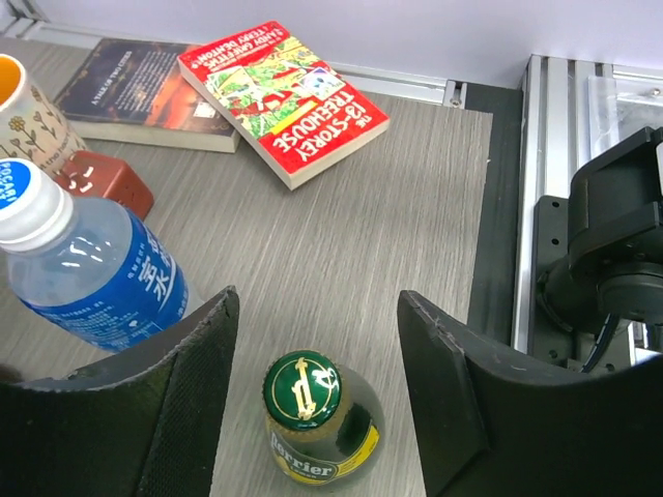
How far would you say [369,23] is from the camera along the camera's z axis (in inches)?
19.48

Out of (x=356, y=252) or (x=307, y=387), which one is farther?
(x=356, y=252)

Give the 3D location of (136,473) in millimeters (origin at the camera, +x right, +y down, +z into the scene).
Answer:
(-33, 38, 68)

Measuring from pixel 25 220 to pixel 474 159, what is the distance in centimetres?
37.3

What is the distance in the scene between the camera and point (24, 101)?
30.8 cm

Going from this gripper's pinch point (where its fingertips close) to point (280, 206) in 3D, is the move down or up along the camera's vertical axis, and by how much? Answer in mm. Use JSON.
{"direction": "up", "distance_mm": 60}

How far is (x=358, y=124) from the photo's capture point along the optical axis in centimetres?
40.8

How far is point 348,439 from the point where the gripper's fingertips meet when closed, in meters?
0.06

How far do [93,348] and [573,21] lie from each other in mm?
571

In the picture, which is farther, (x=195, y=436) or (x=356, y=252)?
(x=356, y=252)

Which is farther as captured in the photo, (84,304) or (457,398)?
(84,304)

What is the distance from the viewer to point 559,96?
0.44 meters

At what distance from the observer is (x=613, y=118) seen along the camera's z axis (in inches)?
16.67

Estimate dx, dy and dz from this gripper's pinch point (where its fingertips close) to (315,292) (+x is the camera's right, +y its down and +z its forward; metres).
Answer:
(-0.011, 0.017, 0.193)

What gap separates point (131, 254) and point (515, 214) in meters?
0.34

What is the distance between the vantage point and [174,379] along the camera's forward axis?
0.08 m

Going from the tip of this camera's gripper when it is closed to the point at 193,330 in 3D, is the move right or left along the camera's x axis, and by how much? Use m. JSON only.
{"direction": "left", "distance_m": 0.032}

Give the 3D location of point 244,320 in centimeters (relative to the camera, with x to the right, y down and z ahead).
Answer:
(-7.1, 5.7, 33.2)

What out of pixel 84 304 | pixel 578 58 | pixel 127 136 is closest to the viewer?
pixel 84 304

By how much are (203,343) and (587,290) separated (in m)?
0.23

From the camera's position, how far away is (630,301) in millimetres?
215

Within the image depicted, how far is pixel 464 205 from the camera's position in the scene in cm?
38.0

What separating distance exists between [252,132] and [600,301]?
31.3 centimetres

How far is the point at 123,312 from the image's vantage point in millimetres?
191

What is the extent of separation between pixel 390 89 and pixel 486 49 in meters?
0.12

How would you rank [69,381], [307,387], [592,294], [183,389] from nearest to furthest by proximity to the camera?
[69,381] → [183,389] → [307,387] → [592,294]

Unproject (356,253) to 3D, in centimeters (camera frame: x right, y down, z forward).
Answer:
(2.2, 0.2, 35.9)
